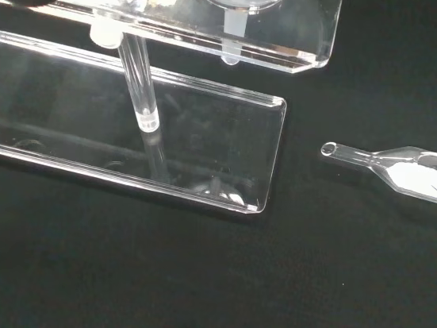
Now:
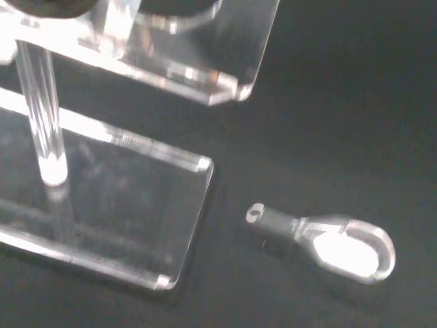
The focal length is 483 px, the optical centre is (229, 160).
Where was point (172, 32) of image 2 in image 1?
[252, 13]
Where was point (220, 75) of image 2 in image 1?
[300, 53]
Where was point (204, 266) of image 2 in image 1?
[285, 197]
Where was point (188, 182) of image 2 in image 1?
[264, 120]
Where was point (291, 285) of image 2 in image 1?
[366, 210]
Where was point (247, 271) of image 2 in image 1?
[324, 199]
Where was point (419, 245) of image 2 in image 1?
out of view
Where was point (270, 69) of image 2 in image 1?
hidden
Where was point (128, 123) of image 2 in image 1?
[205, 70]
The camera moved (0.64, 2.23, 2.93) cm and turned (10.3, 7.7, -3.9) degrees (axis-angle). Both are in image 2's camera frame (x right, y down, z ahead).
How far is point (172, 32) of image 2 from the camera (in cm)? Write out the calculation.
Same point in image 1: (252, 13)
Lens distortion: small
With the camera's turn undone = (252, 13) rotated by (-10.3, -7.7, 3.9) degrees = (194, 103)
Shift in y = 103 - 32 = 71 px
Pixels from centre = 103 - 160 = -57 px
Depth = (focal length × move down - pixels from centre × move ahead) / shift = (483 × 2.23 - (-57) × 2.93) / 71 = (1077.09 - (-167.01)) / 71 = 1244.1 / 71 = 17.5 cm
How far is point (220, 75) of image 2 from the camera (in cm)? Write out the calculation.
Same point in image 1: (300, 53)
Lens distortion: small
With the camera's turn undone = (300, 53) rotated by (-10.3, -7.7, 3.9) degrees = (238, 145)
Shift in y = 145 - 75 = 70 px
Pixels from centre = 145 - 160 = -15 px
Depth = (focal length × move down - pixels from centre × move ahead) / shift = (483 × 2.23 - (-15) × 2.93) / 70 = (1077.09 - (-43.95)) / 70 = 1121.04 / 70 = 16.0 cm
